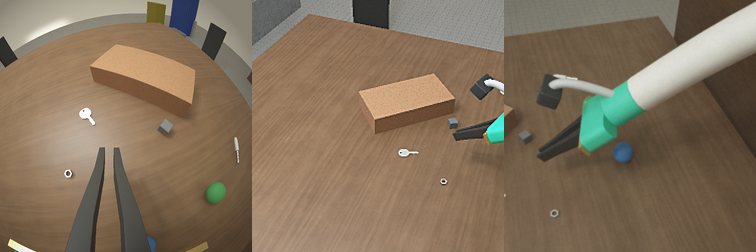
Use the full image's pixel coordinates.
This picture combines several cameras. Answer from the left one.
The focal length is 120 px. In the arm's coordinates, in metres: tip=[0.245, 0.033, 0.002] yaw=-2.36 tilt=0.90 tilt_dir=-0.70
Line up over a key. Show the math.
Key: pixel (87, 115)
Where the gripper would land if lowered straight down: (114, 162)
Offset right in the picture ≈ -0.053 m
Offset up in the picture ≈ 0.091 m
Picture right, in the arm's axes = (cos(yaw), sin(yaw)) = (cos(-2.36), sin(-2.36)) = (-0.710, -0.704)
Picture up, in the arm's axes = (-sin(yaw), cos(yaw)) = (0.704, -0.710)
Move = offset right × picture right + offset up × picture up = -0.053 × (-0.710, -0.704) + 0.091 × (0.704, -0.710) = (0.102, -0.027) m
Goal = tip + move = (0.245, 0.033) + (0.102, -0.027) = (0.347, 0.006) m
Length of the move = √(0.102² + (-0.027)²) = 0.106 m
Lined up before the move (within 0.02 m)? 0.106 ≥ 0.02, so no
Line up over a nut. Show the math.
Nut: pixel (66, 174)
Where the gripper would land if lowered straight down: (114, 162)
Offset right in the picture ≈ -0.081 m
Offset up in the picture ≈ -0.024 m
Picture right, in the arm's axes = (cos(yaw), sin(yaw)) = (cos(-2.36), sin(-2.36)) = (-0.710, -0.704)
Picture up, in the arm's axes = (-sin(yaw), cos(yaw)) = (0.704, -0.710)
Move = offset right × picture right + offset up × picture up = -0.081 × (-0.710, -0.704) + (-0.024) × (0.704, -0.710) = (0.041, 0.074) m
Goal = tip + move = (0.245, 0.033) + (0.041, 0.074) = (0.286, 0.107) m
Length of the move = √(0.041² + 0.074²) = 0.085 m
Lined up before the move (within 0.02 m)? 0.085 ≥ 0.02, so no
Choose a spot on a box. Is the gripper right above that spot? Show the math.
Box: pixel (146, 77)
Where the gripper would land if lowered straight down: (114, 162)
Offset right in the picture ≈ 0.065 m
Offset up in the picture ≈ 0.140 m
Picture right, in the arm's axes = (cos(yaw), sin(yaw)) = (cos(-2.36), sin(-2.36)) = (-0.710, -0.704)
Picture up, in the arm's axes = (-sin(yaw), cos(yaw)) = (0.704, -0.710)
Move = offset right × picture right + offset up × picture up = 0.065 × (-0.710, -0.704) + 0.140 × (0.704, -0.710) = (0.052, -0.145) m
Goal = tip + move = (0.245, 0.033) + (0.052, -0.145) = (0.297, -0.112) m
Length of the move = √(0.052² + (-0.145)²) = 0.154 m
Lined up (within 0.02 m)? 0.154 ≥ 0.02, so no
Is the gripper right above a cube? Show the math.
Cube: pixel (165, 127)
Where the gripper would land if lowered straight down: (114, 162)
Offset right in the picture ≈ 0.089 m
Offset up in the picture ≈ 0.051 m
Picture right, in the arm's axes = (cos(yaw), sin(yaw)) = (cos(-2.36), sin(-2.36)) = (-0.710, -0.704)
Picture up, in the arm's axes = (-sin(yaw), cos(yaw)) = (0.704, -0.710)
Move = offset right × picture right + offset up × picture up = 0.089 × (-0.710, -0.704) + 0.051 × (0.704, -0.710) = (-0.027, -0.099) m
Goal = tip + move = (0.245, 0.033) + (-0.027, -0.099) = (0.218, -0.066) m
Length of the move = √((-0.027)² + (-0.099)²) = 0.103 m
Lined up (within 0.02 m)? 0.103 ≥ 0.02, so no
